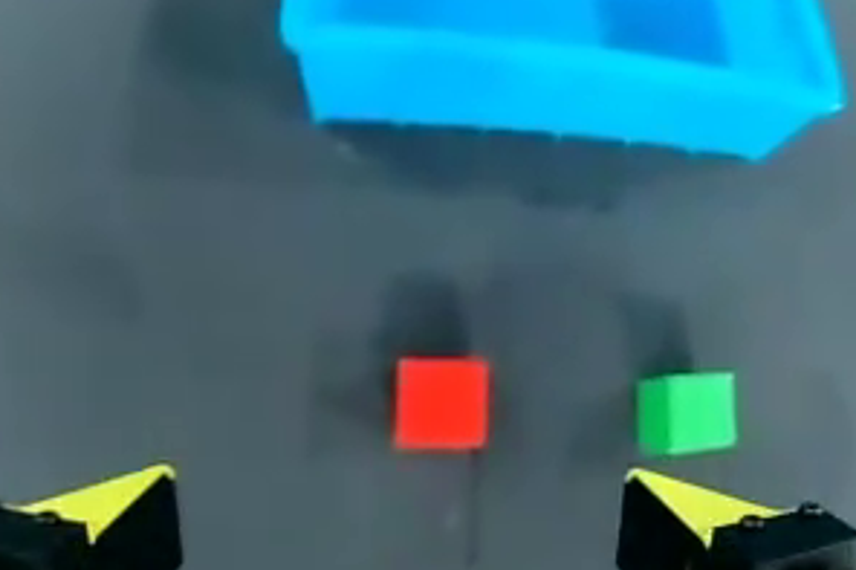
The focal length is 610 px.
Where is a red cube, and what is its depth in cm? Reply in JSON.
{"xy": [443, 400], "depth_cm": 20.5}
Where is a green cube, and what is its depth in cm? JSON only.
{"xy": [689, 412], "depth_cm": 20.7}
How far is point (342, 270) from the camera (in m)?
0.25
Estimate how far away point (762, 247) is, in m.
0.26
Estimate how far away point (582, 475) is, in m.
0.23
